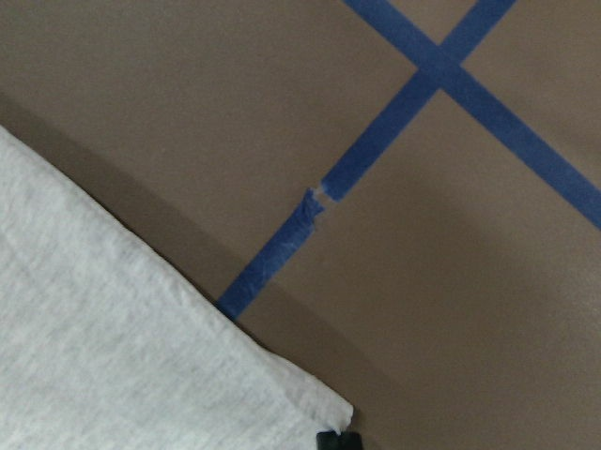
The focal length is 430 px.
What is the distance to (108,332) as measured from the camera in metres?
0.164

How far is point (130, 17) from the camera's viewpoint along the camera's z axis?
15.9 cm

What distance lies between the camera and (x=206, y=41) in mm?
158

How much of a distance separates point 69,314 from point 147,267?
1.42 inches

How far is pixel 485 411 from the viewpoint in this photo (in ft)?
0.528

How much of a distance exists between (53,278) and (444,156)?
0.498 feet

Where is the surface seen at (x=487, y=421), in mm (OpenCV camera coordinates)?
(69, 74, 161)

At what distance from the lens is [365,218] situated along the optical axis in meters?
0.159

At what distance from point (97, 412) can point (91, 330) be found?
0.032m

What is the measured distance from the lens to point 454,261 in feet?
0.518

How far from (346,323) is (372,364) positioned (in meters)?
0.018

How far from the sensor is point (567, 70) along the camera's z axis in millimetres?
151

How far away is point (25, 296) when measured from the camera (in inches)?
6.51

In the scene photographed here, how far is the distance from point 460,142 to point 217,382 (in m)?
0.125

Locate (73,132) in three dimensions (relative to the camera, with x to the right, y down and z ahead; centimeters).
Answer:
(-8.6, -3.4, 16.3)

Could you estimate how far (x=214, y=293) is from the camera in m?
0.164

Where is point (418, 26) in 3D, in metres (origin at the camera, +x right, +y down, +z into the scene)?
(0.041, -0.070, 0.154)

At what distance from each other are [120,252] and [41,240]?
0.100 ft
